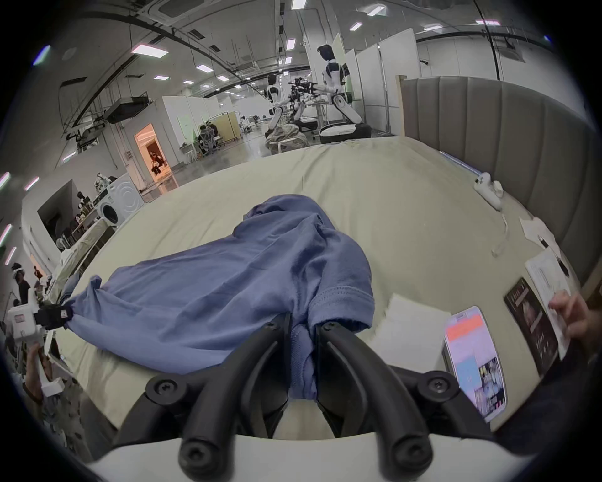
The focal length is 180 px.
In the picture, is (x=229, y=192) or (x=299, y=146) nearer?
(x=229, y=192)

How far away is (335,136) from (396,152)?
175.7 cm

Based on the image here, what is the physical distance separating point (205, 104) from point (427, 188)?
857.2 cm

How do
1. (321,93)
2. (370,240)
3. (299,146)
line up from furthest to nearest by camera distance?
1. (321,93)
2. (299,146)
3. (370,240)

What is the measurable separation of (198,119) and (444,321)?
8948 millimetres

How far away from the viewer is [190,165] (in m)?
5.303

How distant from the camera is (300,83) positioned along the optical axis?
1.606m

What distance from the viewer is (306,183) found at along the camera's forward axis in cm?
49.7

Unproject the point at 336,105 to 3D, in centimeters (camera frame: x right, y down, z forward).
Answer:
(48.2, -181.7, 191.2)

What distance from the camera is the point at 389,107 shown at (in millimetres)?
2270

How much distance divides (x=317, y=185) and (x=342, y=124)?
2303mm

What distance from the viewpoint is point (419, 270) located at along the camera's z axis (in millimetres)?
217

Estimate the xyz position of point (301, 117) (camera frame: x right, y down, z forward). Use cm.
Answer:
(0.7, -354.1, 435.1)

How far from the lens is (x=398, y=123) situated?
224.1 cm

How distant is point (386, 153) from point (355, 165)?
0.203 metres

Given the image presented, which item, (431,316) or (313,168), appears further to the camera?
(313,168)

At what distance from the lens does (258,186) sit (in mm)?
560

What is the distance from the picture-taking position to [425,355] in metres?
0.134

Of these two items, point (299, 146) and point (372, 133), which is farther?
point (372, 133)

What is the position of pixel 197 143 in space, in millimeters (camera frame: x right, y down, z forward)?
(-4041, -3806, 5512)

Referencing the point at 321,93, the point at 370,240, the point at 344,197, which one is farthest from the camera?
the point at 321,93

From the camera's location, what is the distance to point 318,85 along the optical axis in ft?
5.248

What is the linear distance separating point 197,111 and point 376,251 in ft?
29.258
